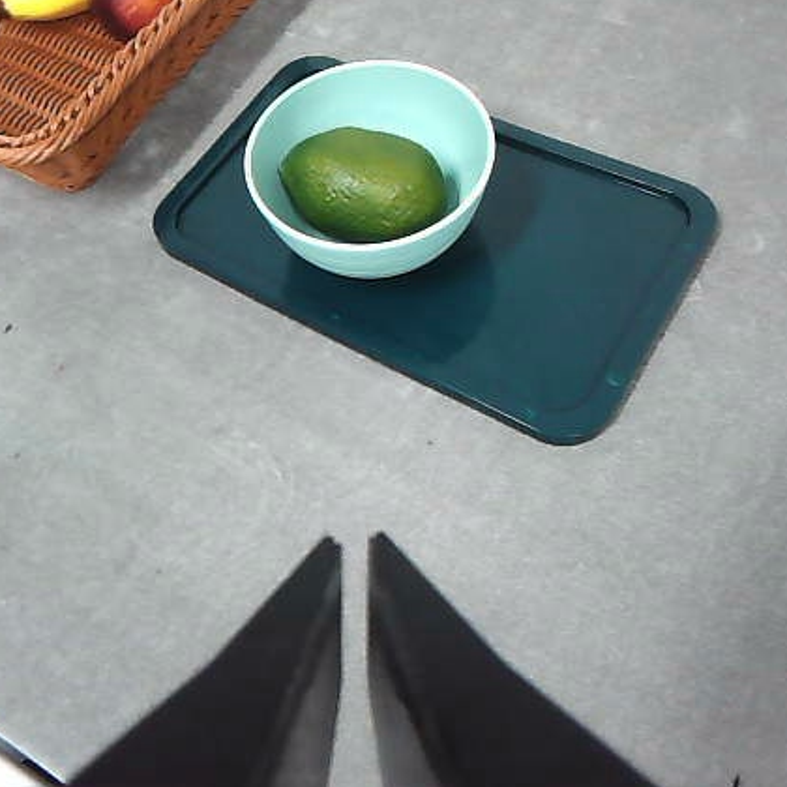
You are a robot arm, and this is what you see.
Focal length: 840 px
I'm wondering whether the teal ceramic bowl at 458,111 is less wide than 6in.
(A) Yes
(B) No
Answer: A
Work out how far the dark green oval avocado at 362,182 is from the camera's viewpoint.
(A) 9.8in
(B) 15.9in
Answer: B
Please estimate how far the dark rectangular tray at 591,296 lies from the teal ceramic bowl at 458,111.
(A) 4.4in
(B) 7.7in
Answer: A
